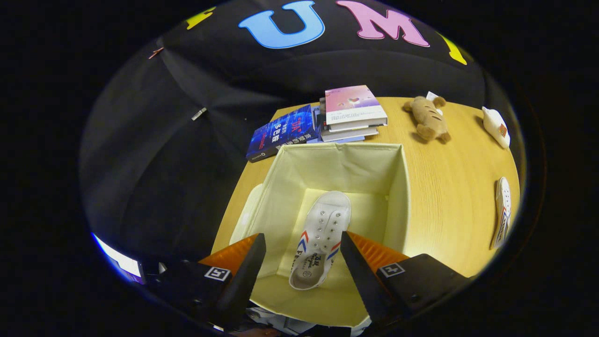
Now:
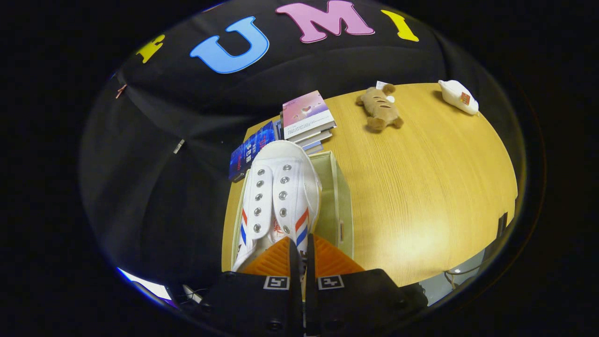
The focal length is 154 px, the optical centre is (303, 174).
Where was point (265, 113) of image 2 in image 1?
[297, 99]
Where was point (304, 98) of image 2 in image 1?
[351, 90]
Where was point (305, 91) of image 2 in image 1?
[351, 84]
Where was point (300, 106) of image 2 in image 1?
[346, 96]
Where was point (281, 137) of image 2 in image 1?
[319, 123]
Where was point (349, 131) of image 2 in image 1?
[394, 134]
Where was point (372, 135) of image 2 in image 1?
[418, 144]
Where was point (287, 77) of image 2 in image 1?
[335, 65]
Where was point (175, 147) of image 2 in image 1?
[195, 113]
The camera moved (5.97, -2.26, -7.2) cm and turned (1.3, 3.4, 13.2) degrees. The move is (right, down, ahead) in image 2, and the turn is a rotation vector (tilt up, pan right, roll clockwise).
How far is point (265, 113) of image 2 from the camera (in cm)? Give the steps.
Same point in image 1: (297, 99)
Lens distortion: too large to triangulate
Depth ~ 75.4 cm
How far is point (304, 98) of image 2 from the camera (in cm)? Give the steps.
Same point in image 1: (351, 90)
Lens distortion: too large to triangulate
Depth ~ 53.3 cm
